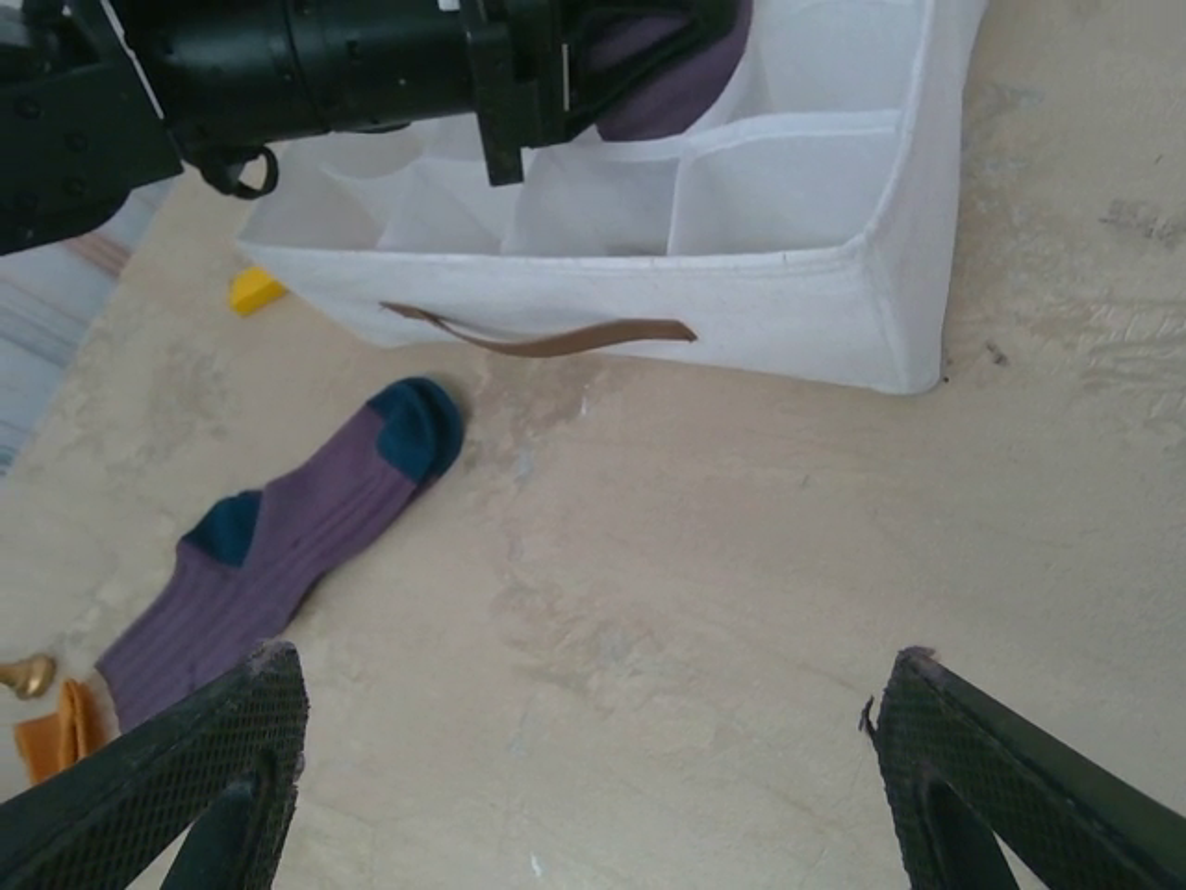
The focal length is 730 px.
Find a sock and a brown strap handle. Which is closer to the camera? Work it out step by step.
Sock: at (265, 546), depth ≈ 41.4 cm
Brown strap handle: at (619, 332), depth ≈ 30.6 cm
Comparison: 30.6 < 41.4
Closer: brown strap handle
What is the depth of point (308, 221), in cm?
39.1
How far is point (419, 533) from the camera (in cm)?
38.2
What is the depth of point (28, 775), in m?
0.406
